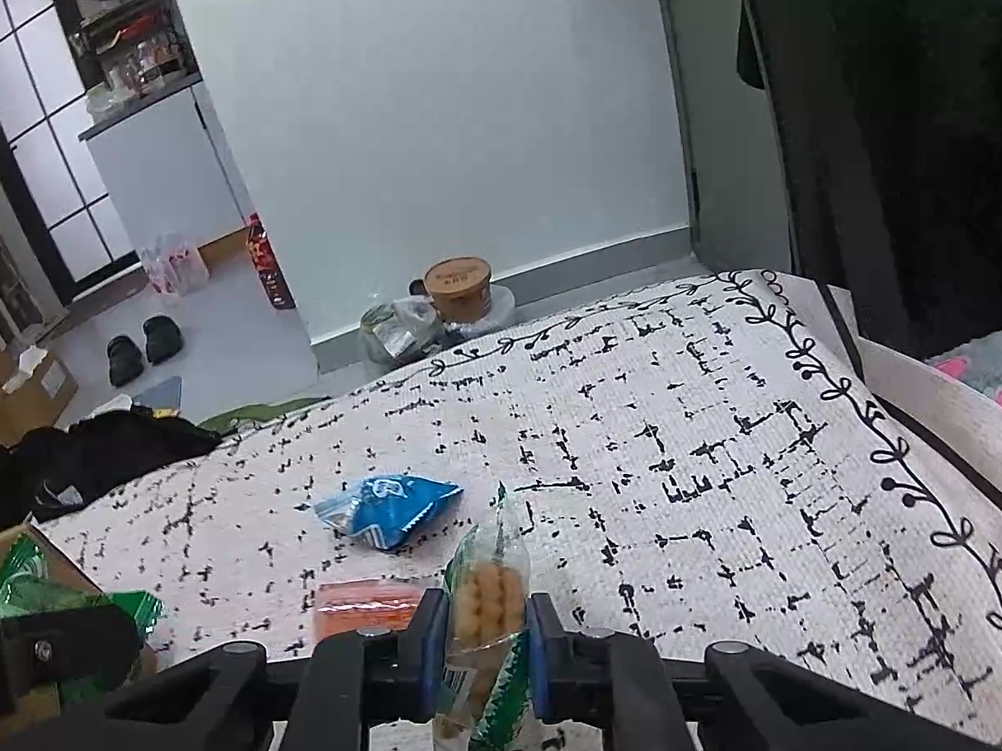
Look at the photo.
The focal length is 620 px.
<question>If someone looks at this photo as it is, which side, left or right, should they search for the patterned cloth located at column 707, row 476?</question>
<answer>right</answer>
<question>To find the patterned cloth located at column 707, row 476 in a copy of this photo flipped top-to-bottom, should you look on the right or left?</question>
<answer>right</answer>
